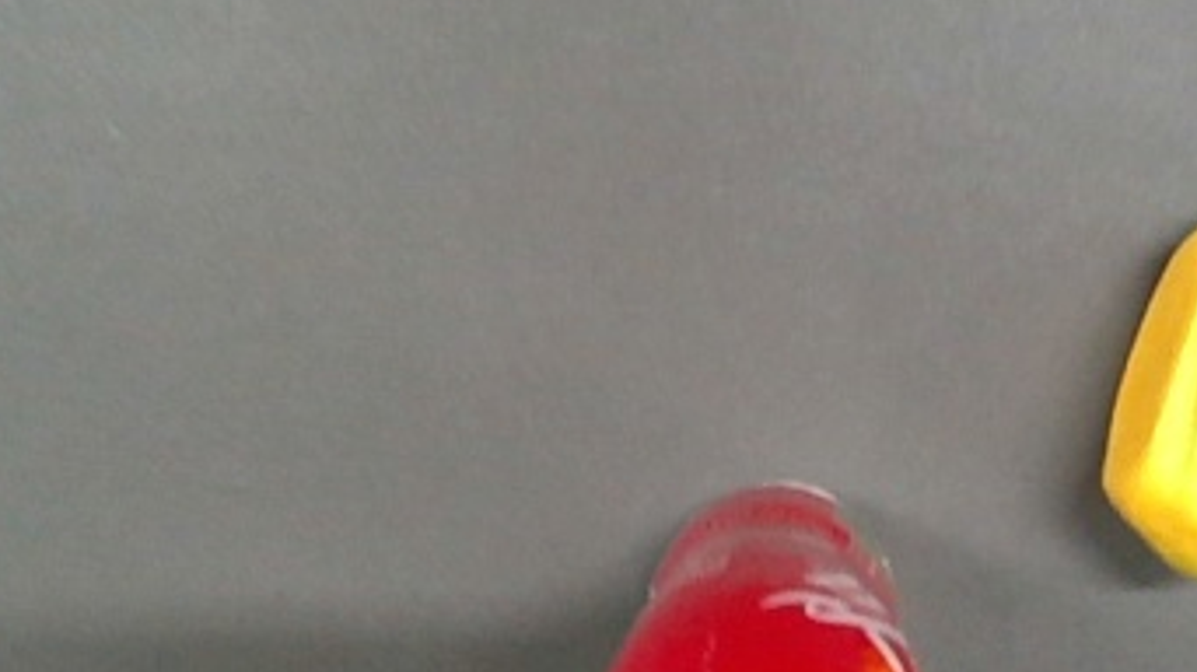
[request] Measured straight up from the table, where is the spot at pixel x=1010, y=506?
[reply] 0 inches
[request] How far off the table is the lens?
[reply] 12 inches
